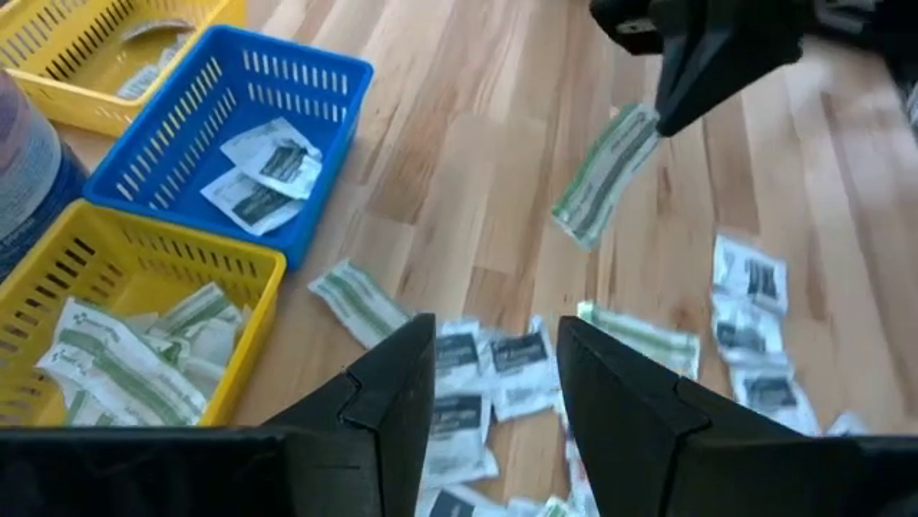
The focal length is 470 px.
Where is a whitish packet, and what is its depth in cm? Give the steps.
Position in the image: (750, 273)
Edge pixels: (712, 259), (786, 288)
Span in pixels = √((786 - 712)² + (288 - 259)²) = 79 px
Physical span ≈ 5.9 cm
Distance from the camera = focal length × physical span / span in pixels = 470 × 5.9 / 79 = 35.1 cm
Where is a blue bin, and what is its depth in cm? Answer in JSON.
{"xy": [250, 78], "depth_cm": 33.2}
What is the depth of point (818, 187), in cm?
40.5
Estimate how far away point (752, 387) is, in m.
0.301
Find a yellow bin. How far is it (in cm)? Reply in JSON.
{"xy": [125, 260], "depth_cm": 26.3}
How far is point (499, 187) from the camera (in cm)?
35.1
